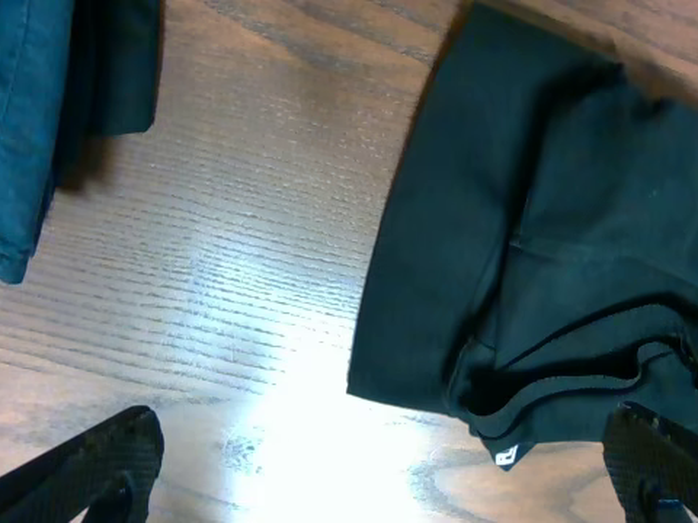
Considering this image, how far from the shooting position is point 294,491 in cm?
29.0

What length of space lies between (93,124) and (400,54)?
140 mm

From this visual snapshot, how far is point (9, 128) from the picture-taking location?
6.49 inches

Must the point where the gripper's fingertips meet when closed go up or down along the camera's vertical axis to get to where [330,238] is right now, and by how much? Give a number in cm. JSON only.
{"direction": "up", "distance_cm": 4.6}

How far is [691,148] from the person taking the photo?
234mm

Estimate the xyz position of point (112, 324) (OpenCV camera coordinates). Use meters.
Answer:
(-0.123, 0.033, 0.256)

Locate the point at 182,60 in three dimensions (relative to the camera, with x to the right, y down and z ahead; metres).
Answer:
(-0.075, -0.092, 0.220)

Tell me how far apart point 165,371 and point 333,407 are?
95 mm

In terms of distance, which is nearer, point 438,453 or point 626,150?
point 626,150

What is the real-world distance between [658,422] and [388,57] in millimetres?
193

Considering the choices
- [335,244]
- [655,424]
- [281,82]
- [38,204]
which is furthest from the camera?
[335,244]

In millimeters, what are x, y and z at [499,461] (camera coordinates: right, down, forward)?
(85, 113, 260)

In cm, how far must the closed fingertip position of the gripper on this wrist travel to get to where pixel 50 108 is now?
15.3

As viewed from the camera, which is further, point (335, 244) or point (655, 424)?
point (335, 244)

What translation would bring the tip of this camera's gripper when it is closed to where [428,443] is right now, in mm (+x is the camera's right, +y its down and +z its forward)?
(42, 77, 189)

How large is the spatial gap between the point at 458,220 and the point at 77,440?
0.199m

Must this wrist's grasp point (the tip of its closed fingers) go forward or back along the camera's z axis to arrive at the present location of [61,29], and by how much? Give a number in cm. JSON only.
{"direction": "forward", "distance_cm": 6.3}

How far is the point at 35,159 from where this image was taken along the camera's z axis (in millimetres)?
169

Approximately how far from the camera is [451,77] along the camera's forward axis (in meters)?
0.223

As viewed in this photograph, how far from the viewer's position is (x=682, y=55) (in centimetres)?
22.5

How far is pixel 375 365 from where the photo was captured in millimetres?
265

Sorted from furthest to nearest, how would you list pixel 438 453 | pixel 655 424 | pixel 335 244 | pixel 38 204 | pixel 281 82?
1. pixel 438 453
2. pixel 335 244
3. pixel 281 82
4. pixel 38 204
5. pixel 655 424

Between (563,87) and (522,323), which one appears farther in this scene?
(522,323)

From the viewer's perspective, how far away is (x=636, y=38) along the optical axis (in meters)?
0.222

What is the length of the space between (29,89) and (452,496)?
0.983 feet

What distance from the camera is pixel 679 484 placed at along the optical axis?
69mm

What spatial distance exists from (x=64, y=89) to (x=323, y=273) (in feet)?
0.443
